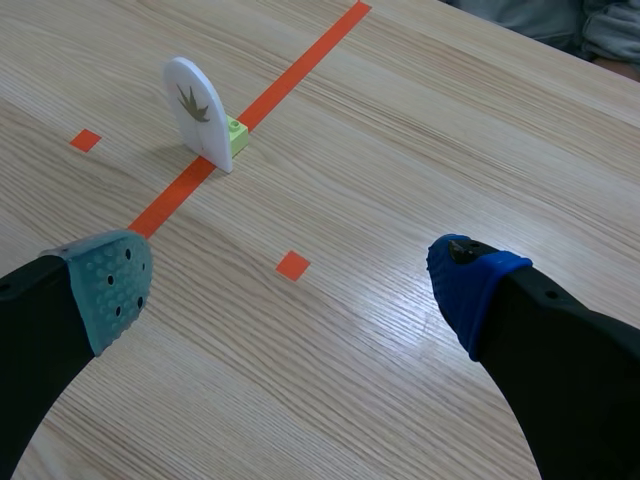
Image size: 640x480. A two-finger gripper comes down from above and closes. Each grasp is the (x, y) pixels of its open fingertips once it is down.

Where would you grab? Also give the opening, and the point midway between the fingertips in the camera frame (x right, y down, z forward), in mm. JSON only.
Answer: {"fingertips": [[174, 124], [215, 76]], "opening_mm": 55, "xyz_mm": [-97, -103, 289]}

